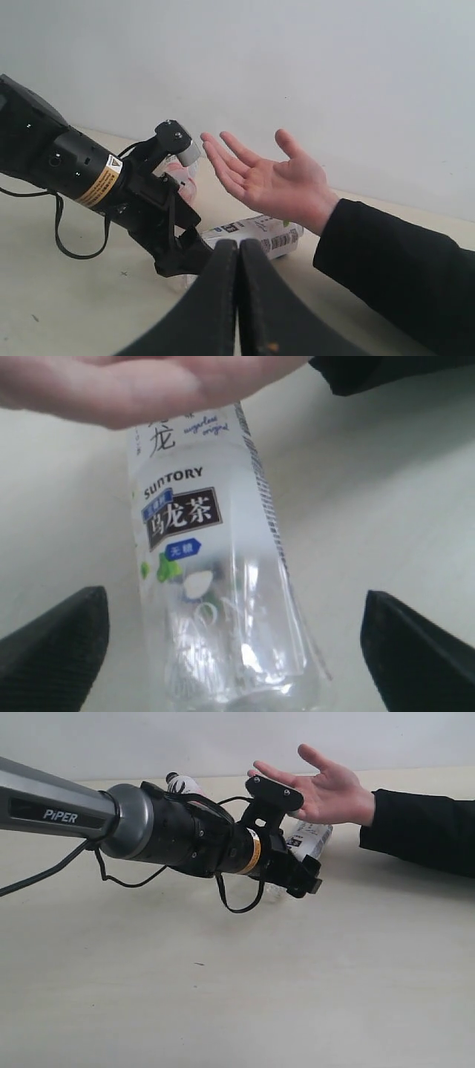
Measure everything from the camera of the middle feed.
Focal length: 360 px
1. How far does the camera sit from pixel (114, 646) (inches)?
It's about 6.8 inches away.
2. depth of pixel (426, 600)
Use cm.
Estimated at 18.8 centimeters.
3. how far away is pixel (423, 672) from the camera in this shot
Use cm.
8.6 centimeters from the camera.
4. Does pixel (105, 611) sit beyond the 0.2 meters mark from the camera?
no
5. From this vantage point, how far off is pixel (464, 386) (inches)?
Around 10.3 inches.
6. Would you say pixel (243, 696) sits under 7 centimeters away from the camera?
no
